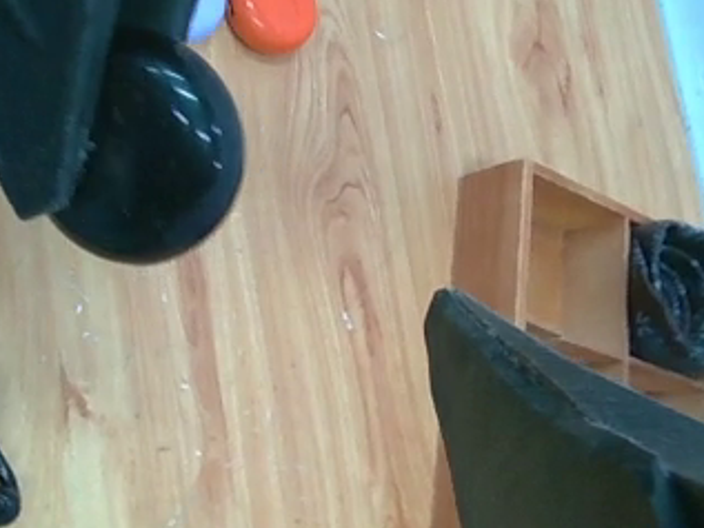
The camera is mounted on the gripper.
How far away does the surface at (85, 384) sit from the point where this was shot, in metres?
Maybe 0.349 metres.

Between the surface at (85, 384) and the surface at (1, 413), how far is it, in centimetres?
Close to 3.6 centimetres.

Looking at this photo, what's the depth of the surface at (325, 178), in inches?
17.6 inches, roughly.

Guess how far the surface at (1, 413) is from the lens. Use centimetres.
Estimated at 32.6 centimetres.

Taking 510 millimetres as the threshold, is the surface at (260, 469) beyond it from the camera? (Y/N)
N

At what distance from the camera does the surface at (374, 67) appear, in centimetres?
Looks like 48.2 centimetres.

